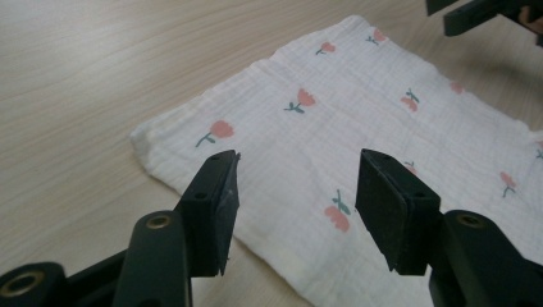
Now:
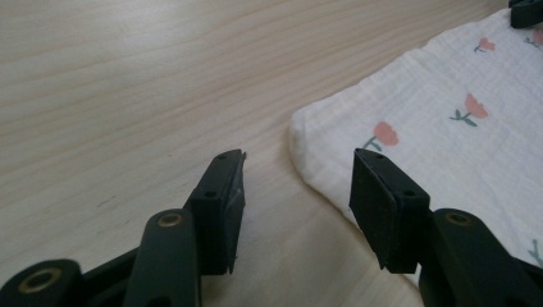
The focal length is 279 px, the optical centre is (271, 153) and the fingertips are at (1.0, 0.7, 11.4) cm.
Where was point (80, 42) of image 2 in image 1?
out of view
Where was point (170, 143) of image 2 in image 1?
[38, 161]
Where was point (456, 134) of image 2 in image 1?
[286, 121]
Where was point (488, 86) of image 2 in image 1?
[323, 80]
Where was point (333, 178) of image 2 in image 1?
[169, 167]
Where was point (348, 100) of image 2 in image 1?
[192, 108]
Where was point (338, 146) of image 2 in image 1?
[179, 144]
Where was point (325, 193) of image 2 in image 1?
[162, 179]
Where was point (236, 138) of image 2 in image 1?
[96, 150]
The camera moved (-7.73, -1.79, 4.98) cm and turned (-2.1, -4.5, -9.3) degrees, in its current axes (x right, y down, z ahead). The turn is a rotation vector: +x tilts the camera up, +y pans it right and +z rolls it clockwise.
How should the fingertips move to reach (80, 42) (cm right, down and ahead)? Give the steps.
Same point in image 1: out of view, so can't triangulate
Estimated depth ≈ 13.2 cm
Right of the camera ≈ -9.2 cm
Down from the camera ≈ -5.3 cm
Offset = (right, down, depth) - fingertips = (-9.2, -5.3, 13.2) - (1.0, 0.7, 11.4) = (-10.2, -6.0, 1.8) cm
Between the fingers? no
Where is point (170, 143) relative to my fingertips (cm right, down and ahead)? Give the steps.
Same point in image 1: (38, 161)
Lens distortion: small
Without the rotation = (38, 161) rotated by (2.1, 4.5, 9.3) degrees = (75, 117)
Disparity in x = 75 - 170 = -95 px
Pixels from centre = 75 - 271 = -196 px
Depth = (focal length * move right - pixels from centre * move ahead) / disparity = (279 * (-7.73) - (-196) * 4.98) / (-95) = (-2156.67 - (-976.08)) / (-95) = -1180.59 / (-95) = 12.4 cm
Right of the camera = (x - centre x) * depth / focal length = (170 - 271) * 12.4 / 279 = -4.5 cm
Down from the camera = (y - centre y) * depth / focal length = (143 - 153) * 12.4 / 279 = -0.4 cm
Offset = (right, down, depth) - fingertips = (-4.5, -0.4, 12.4) - (1.0, 0.7, 11.4) = (-5.5, -1.1, 1.0) cm
Between the fingers? no
